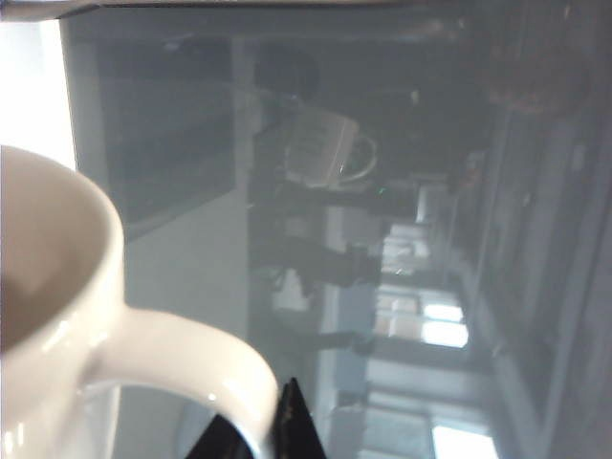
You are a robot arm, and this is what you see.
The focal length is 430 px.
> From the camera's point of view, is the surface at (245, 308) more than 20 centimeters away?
Yes.
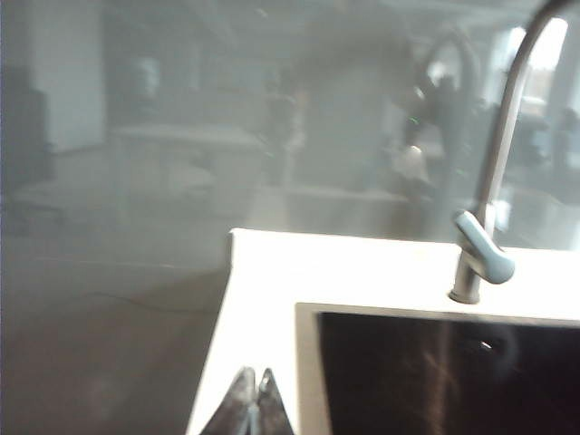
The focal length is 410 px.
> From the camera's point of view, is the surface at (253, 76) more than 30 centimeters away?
Yes.
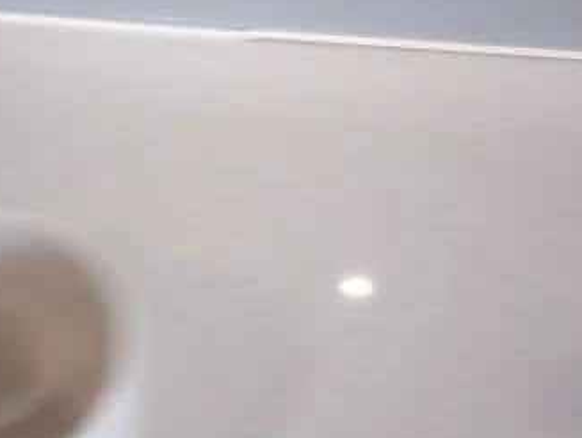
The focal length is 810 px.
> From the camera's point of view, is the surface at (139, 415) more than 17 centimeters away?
Yes.
